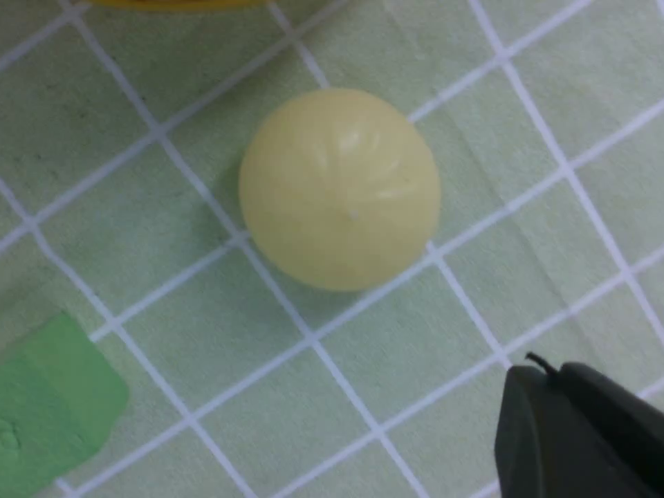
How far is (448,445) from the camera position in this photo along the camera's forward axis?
0.702ft

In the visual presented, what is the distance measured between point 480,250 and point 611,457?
0.381 feet

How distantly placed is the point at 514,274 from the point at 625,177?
0.151 feet

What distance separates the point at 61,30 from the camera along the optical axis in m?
0.177

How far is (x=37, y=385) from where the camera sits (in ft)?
0.530

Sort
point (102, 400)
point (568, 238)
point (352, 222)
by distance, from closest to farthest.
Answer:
point (352, 222)
point (102, 400)
point (568, 238)

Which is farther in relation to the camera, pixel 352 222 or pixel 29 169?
pixel 29 169

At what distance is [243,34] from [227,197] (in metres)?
0.048

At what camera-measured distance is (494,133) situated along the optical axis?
7.70 inches

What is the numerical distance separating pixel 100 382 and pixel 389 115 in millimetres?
115

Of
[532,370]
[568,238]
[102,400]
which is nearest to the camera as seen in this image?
[532,370]

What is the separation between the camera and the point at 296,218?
0.159m

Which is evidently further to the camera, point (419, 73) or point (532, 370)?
point (419, 73)

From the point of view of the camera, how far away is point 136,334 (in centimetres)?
19.6

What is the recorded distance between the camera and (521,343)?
0.688 feet

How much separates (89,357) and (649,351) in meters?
0.182

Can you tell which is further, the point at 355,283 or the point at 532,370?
the point at 355,283

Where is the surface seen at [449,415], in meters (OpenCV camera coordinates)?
(0.040, 0.056, 0.212)

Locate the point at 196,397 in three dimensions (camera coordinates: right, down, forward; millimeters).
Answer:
(-44, 48, 202)

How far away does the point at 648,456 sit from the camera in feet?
0.294

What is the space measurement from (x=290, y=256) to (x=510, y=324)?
0.085m

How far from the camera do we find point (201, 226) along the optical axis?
0.628ft

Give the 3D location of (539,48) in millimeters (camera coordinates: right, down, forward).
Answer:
(62, -60, 192)
